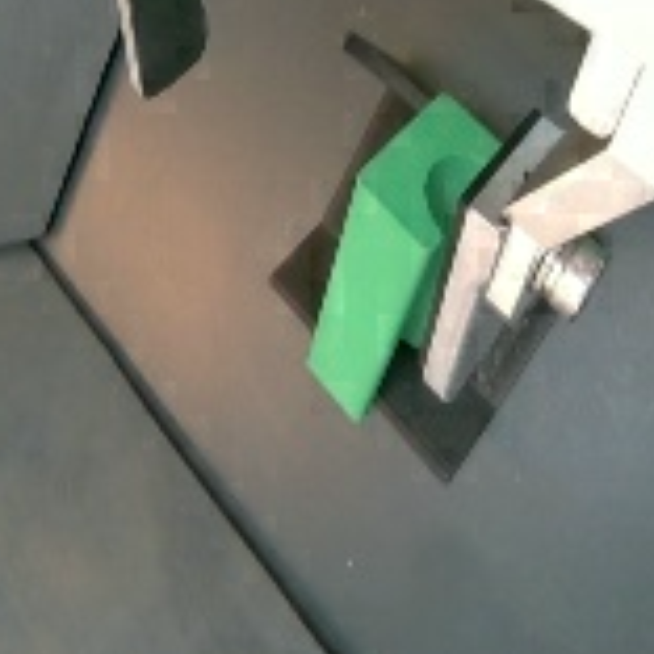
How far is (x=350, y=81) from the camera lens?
14.13 inches

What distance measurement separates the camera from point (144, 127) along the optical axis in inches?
16.43

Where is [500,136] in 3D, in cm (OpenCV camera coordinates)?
(8.5, -7.1, 33.0)

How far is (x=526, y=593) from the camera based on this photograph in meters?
0.345

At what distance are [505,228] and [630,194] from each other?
1.9 centimetres

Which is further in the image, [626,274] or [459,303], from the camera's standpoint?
[626,274]

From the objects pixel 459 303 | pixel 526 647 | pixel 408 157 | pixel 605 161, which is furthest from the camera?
pixel 526 647

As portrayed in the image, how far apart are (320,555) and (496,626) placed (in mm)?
102

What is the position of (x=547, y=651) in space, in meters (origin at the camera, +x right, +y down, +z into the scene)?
(0.111, 0.124, 0.344)

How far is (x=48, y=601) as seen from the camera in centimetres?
37.8

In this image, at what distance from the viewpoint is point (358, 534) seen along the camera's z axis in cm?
38.1

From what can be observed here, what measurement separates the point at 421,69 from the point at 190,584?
0.845 ft

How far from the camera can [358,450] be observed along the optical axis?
1.235 ft

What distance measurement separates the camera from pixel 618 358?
1.046ft

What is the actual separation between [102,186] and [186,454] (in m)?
0.149

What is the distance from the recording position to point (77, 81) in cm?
41.6

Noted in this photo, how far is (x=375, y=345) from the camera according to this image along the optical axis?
277 millimetres

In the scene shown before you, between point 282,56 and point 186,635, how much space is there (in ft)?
0.850

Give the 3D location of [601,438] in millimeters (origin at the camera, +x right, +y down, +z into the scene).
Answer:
(130, 40, 325)

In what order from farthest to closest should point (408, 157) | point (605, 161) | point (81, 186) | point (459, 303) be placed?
point (81, 186)
point (408, 157)
point (459, 303)
point (605, 161)

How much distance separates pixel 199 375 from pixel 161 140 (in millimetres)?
116

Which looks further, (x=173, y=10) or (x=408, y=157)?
(x=408, y=157)

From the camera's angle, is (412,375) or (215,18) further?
(215,18)
